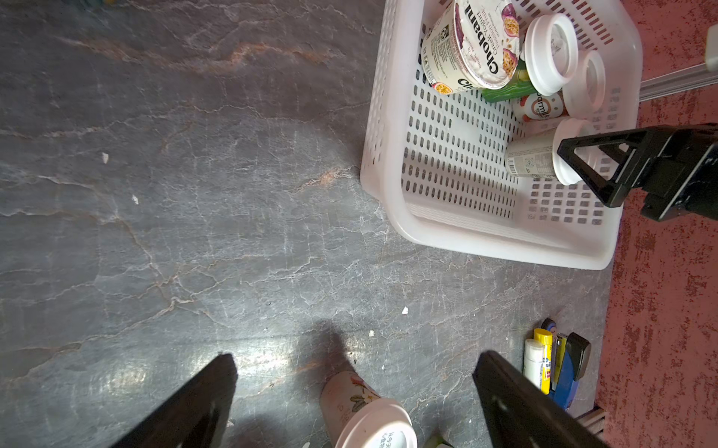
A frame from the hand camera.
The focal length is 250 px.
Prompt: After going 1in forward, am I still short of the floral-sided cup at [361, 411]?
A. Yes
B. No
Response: A

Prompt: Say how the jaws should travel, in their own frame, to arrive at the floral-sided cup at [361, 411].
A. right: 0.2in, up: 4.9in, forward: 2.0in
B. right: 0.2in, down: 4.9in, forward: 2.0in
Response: B

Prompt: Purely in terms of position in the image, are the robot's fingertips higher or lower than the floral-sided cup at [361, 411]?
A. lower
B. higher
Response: B

